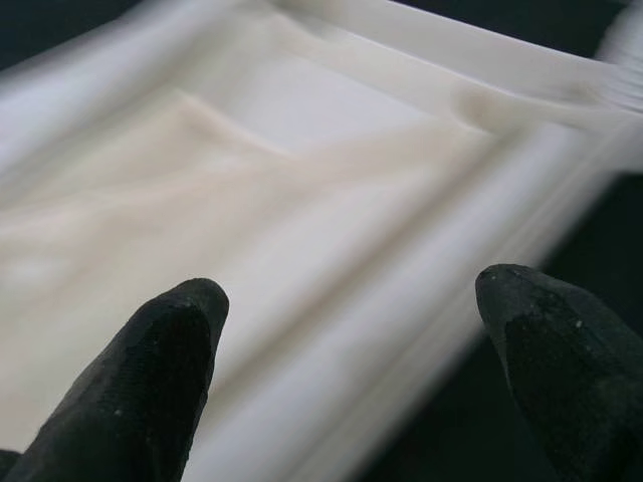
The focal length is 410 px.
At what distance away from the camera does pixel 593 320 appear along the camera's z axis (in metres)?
0.068

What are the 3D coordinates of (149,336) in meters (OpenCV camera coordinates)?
(-0.030, 0.016, 0.069)

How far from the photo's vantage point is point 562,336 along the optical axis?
0.224 feet

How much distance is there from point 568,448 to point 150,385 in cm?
6.8

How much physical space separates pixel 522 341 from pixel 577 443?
0.019 m

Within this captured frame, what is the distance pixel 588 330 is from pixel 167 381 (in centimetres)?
6.9

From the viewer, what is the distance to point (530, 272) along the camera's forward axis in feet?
0.288

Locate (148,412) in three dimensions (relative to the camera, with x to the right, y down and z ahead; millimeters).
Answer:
(-26, 25, 60)

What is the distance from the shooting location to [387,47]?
25.3cm

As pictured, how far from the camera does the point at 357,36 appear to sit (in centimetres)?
26.5

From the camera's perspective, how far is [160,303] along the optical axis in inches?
3.04

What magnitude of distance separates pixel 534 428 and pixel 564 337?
0.020m

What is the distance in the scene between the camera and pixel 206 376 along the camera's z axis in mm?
83

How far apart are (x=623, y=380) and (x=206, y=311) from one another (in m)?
0.072

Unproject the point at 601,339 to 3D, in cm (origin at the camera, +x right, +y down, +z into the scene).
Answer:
(4.3, 1.6, 6.4)

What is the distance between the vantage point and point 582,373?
6.4 cm

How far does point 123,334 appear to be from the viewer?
7.1 centimetres
